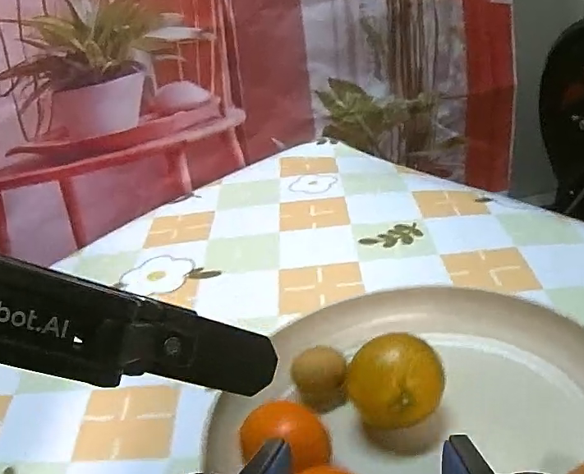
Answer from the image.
<question>Estimate the distance between the camera and the surface at 353,124. Tell me briefly.</question>
<answer>It's 102.8cm away.</answer>
<question>I want to know how far the surface at 115,76 is from the camera. Tell me briefly.</question>
<answer>It's roughly 88.7cm from the lens.</answer>
<question>Guess how far the surface at 147,123 is from the lens. Tell me briefly.</question>
<answer>93.5cm.</answer>
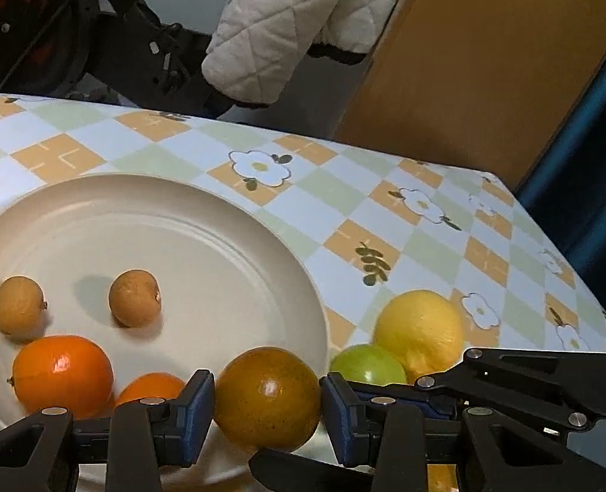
<question>Estimate the distance between the camera and the surface at 173,26. Tell me briefly.</question>
<answer>It's 77.3cm away.</answer>
<question>I want to know how far the surface at 29,104 is from the camera. Tell me briefly.</question>
<answer>It's roughly 33.6cm from the lens.</answer>
<question>Guess how far the surface at 37,141 is from the lens. Tell me briefly.</question>
<answer>30.2cm.</answer>
